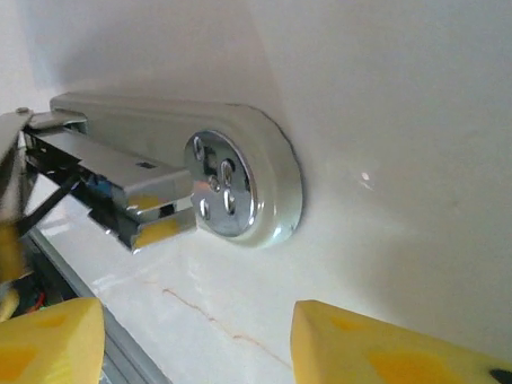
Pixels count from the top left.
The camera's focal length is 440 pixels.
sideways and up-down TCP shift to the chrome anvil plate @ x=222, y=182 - Right by 0.6 cm, then up by 1.9 cm.
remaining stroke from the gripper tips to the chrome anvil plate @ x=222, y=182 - 2.6 cm.
